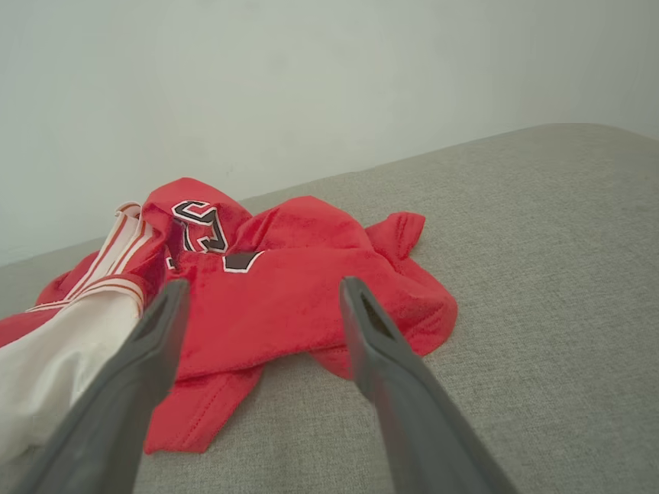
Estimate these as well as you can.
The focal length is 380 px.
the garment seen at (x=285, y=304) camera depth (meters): 0.214
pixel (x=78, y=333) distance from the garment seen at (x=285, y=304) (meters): 0.130
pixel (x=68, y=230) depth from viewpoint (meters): 0.652
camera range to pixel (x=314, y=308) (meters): 0.208
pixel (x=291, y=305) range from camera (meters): 0.212
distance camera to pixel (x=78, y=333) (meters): 0.207
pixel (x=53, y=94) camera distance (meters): 0.554
